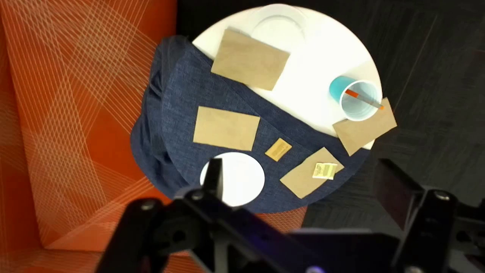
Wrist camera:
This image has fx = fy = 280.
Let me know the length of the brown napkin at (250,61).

close to 163 millimeters

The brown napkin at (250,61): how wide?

Maybe 104 millimeters.

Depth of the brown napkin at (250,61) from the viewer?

That's 673 millimeters.

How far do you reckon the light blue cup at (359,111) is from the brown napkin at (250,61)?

It comes to 285 millimeters.

